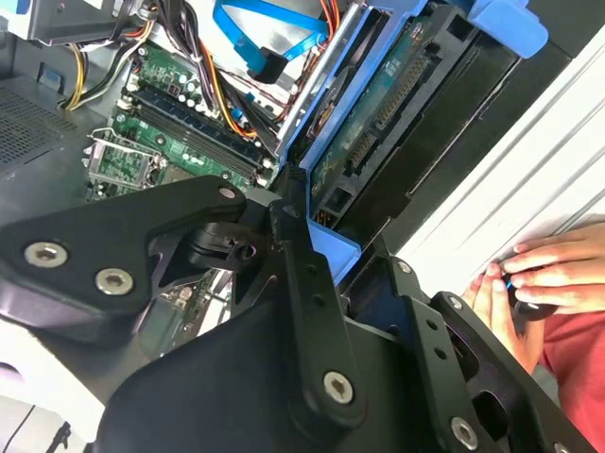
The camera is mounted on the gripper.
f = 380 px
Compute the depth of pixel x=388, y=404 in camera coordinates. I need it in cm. Around 7.2 centimetres.
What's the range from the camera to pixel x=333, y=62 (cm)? Roughly 21.1 centimetres.
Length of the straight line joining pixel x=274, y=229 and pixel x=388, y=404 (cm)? Somewhere around 5.3 centimetres.
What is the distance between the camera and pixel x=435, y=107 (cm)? 10.9 centimetres or so.
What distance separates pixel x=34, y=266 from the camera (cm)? That's 6.1 centimetres.
